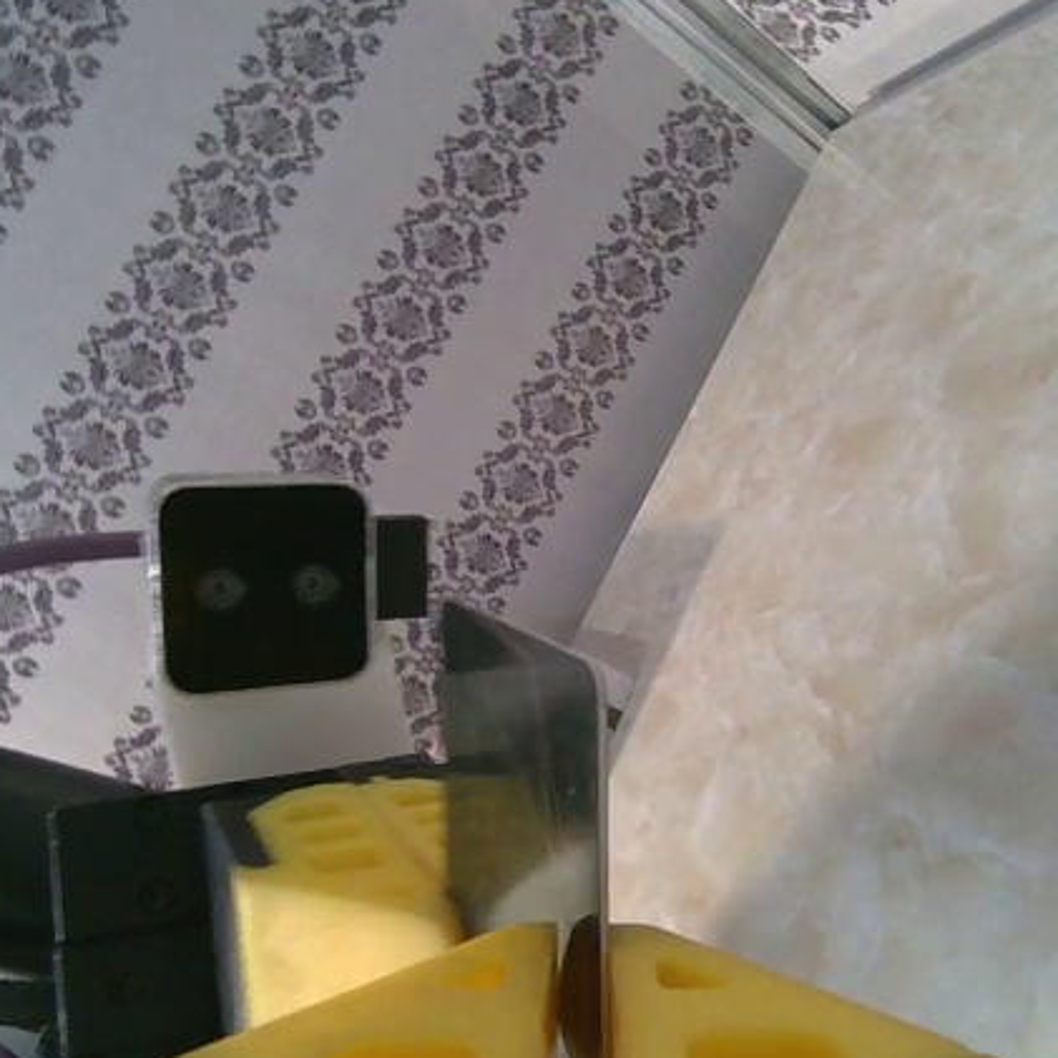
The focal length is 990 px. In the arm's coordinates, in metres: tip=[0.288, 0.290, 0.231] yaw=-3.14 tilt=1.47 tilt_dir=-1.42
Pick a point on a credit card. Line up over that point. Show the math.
Credit card: pixel (529, 745)
Spot straight below the gripper: right of the picture
Gap right in the picture ≈ 0.008 m (measured parallel to the ground, though from here the point appears left of the landing spot)
Gap up in the picture ≈ 0.018 m
Picture right, in the arm's axes = (cos(yaw), sin(yaw)) = (cos(-3.14), sin(-3.14)) = (-1.000, -0.002)
Picture up, in the arm's axes = (-sin(yaw), cos(yaw)) = (0.002, -1.000)
Move = gap right × picture right + gap up × picture up = 0.008 × (-1.000, -0.002) + 0.018 × (0.002, -1.000) = (-0.008, -0.018) m
Goal = tip + move = (0.288, 0.290) + (-0.008, -0.018) = (0.280, 0.272) m
Distance to move = √((-0.008)² + (-0.018)²) = 0.01970 m
Already lined up (within 0.02 m)? 0.01970 < 0.02, so yes
